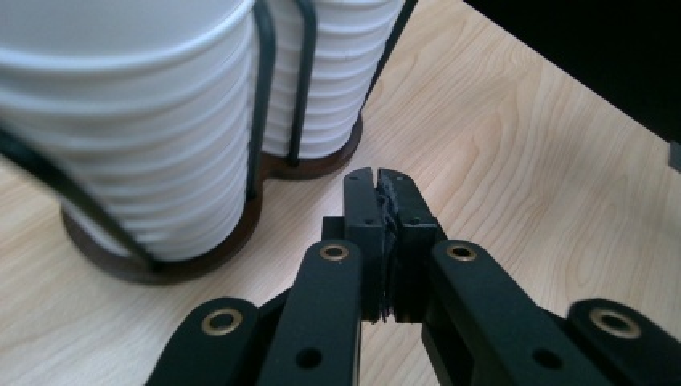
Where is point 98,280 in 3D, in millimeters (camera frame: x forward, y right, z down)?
(181, -127, 46)

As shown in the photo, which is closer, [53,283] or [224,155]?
[224,155]

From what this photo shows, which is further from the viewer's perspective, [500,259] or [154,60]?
[500,259]

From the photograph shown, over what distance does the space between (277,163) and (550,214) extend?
0.223 metres

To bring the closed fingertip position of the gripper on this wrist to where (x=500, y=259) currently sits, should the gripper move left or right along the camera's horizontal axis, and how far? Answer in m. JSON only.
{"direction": "right", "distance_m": 0.104}

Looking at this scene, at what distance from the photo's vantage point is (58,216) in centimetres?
19.2

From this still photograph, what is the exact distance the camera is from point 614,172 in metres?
0.330

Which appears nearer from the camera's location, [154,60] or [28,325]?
[154,60]

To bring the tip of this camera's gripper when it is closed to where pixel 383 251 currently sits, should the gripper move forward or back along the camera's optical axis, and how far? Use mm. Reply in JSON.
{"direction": "back", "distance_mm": 31}

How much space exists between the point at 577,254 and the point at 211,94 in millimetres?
287

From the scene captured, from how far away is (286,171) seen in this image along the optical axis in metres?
0.231

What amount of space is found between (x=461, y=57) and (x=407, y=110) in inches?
4.61

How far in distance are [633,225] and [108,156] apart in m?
0.380

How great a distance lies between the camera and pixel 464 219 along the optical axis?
0.260 meters

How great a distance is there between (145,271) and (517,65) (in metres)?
0.406

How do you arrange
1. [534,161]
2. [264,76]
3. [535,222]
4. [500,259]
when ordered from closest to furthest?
[264,76]
[500,259]
[535,222]
[534,161]

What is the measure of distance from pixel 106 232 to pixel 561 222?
0.307 metres

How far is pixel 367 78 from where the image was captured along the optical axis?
20.2cm

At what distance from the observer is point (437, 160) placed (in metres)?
0.284

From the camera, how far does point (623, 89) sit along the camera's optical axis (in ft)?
1.594

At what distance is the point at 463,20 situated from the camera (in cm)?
40.8

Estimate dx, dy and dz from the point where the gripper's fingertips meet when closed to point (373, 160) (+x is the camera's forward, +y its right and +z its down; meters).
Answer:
(0.157, 0.015, -0.027)

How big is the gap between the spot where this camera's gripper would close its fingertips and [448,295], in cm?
5.1

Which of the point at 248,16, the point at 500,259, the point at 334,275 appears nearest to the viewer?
the point at 334,275

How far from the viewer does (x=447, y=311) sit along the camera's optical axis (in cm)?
6.5

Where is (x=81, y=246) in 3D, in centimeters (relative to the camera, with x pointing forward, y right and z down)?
(17.9, -13.4, 2.8)

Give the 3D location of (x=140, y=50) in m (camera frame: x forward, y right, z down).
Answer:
(0.079, -0.046, -0.032)
